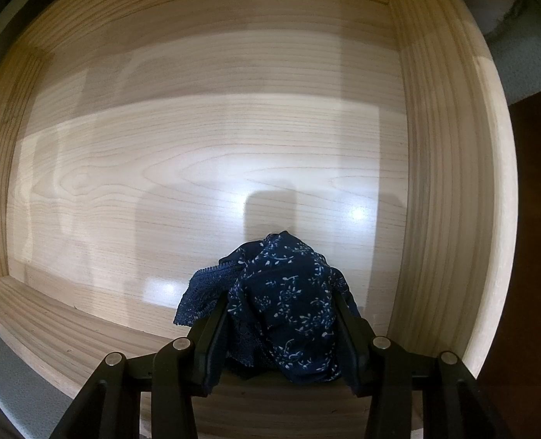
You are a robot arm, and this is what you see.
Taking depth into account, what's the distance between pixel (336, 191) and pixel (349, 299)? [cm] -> 5.4
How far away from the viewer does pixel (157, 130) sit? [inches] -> 4.9
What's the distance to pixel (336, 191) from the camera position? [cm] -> 11.6
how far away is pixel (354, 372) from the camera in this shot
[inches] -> 2.4
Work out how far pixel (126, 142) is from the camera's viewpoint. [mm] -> 127
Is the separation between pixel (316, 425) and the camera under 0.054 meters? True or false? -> False
